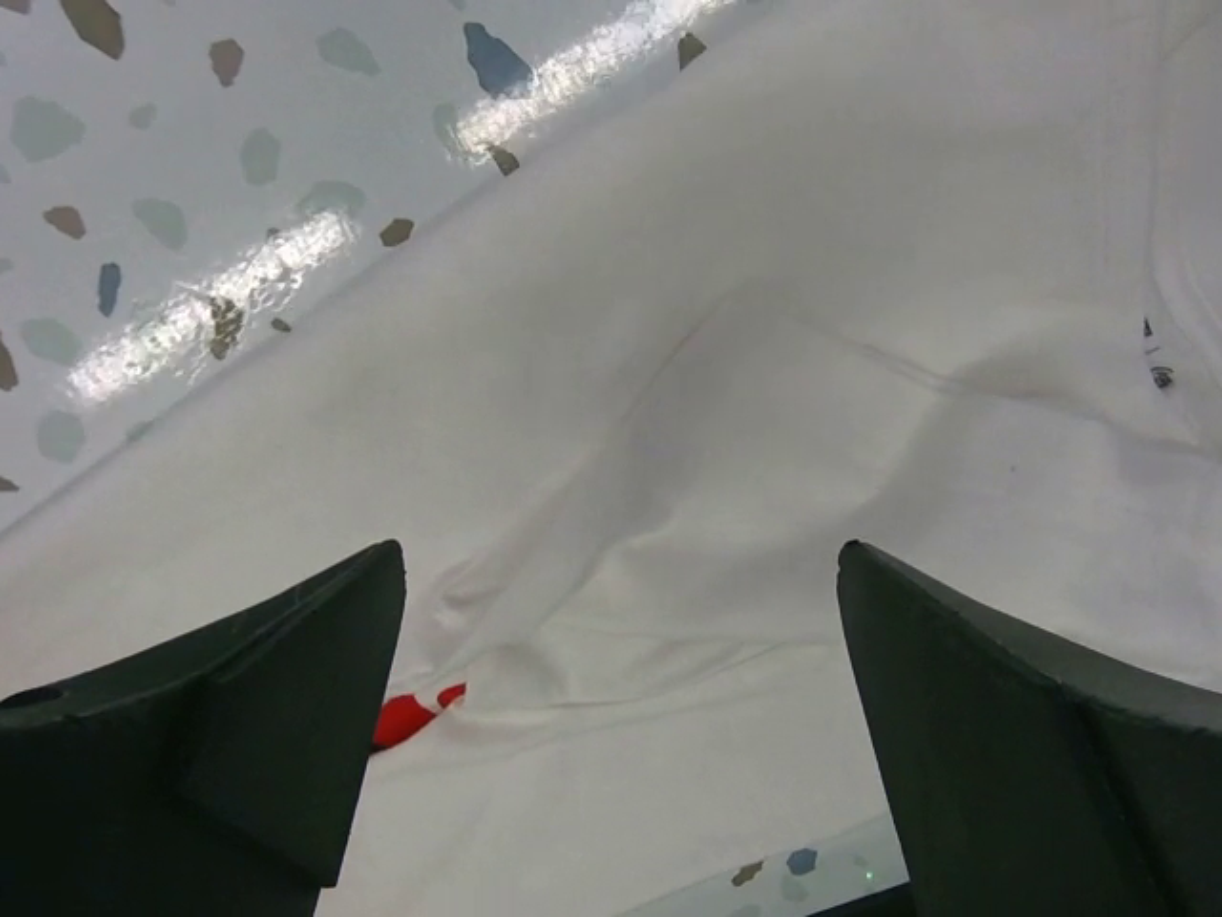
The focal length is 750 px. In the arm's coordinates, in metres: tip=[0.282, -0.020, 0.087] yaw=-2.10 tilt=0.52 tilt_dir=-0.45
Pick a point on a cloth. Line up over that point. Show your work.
Cloth: at (816, 304)
Where the gripper would land: (633, 431)
Gap right in the picture: about 0.050 m
Gap up in the picture: about 0.039 m
Picture right, in the arm's axes = (cos(yaw), sin(yaw)) = (cos(-2.10), sin(-2.10)) = (-0.505, -0.863)
Picture up, in the arm's axes = (-sin(yaw), cos(yaw)) = (0.863, -0.505)
Move = gap right * picture right + gap up * picture up = 0.050 * (-0.505, -0.863) + 0.039 * (0.863, -0.505) = (0.008, -0.063) m
New position = tip + move = (0.282, -0.020) + (0.008, -0.063) = (0.290, -0.083) m
Distance to move = sqrt(0.008^2 + (-0.063)^2) = 0.064 m
Lined up before the move (within 0.02 m)? 0.064 >= 0.02, so no
